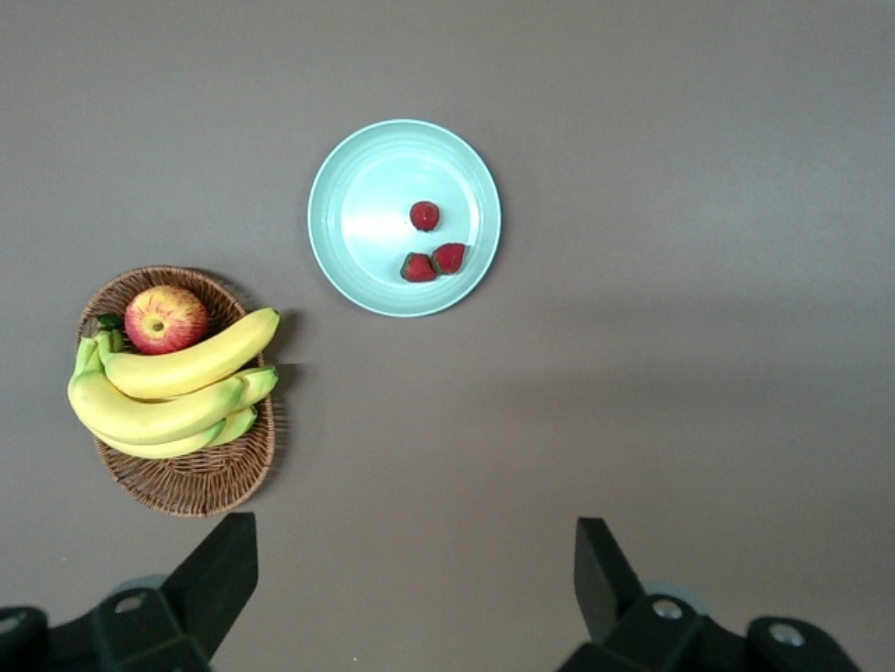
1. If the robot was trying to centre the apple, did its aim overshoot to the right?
yes
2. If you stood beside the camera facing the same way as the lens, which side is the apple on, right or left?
left
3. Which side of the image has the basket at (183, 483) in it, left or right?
left
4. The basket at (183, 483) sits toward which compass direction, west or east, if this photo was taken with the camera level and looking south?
east
